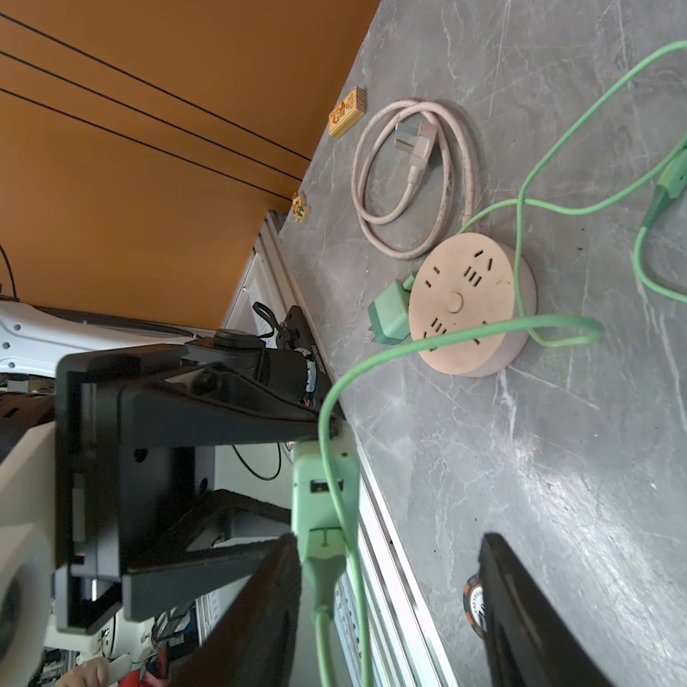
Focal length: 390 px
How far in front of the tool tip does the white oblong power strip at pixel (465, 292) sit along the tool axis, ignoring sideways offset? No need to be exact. 21 cm
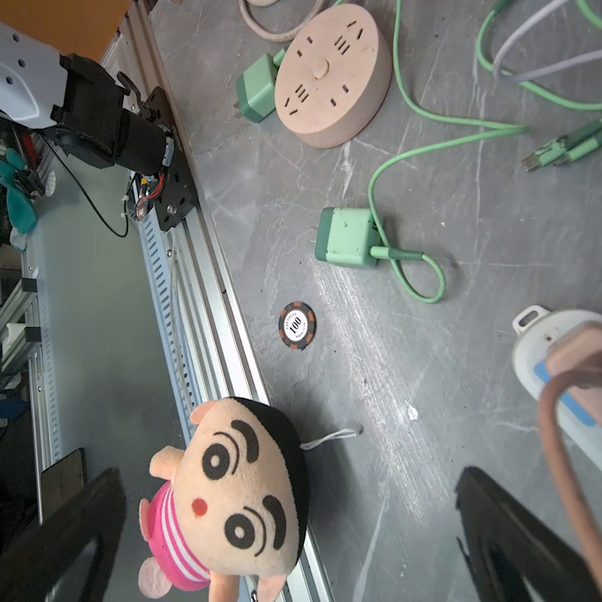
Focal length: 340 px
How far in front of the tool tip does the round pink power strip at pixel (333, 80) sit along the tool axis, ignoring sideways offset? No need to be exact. 26 cm
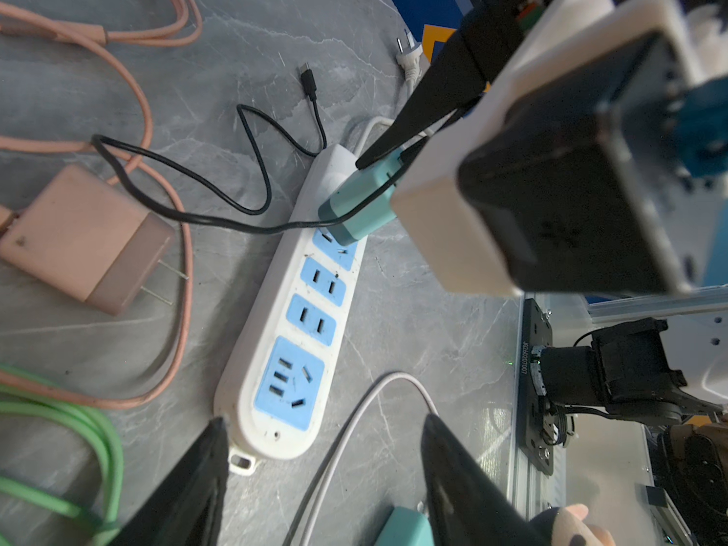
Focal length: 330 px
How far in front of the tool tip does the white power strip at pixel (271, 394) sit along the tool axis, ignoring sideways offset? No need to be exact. 5 cm
